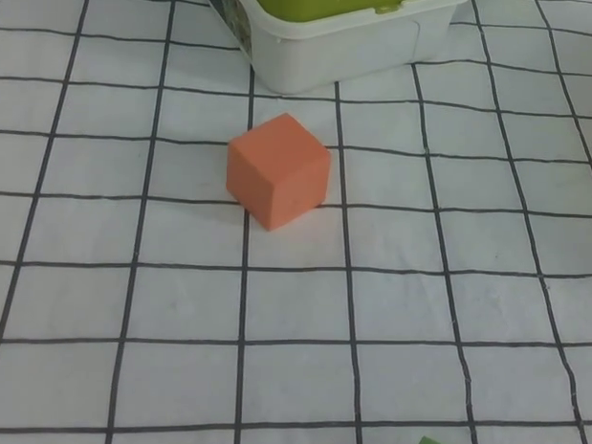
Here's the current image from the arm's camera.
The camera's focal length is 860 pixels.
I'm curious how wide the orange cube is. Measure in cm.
Maybe 5.2 cm.
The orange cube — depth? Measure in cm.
The camera is 40.2 cm from the orange cube.
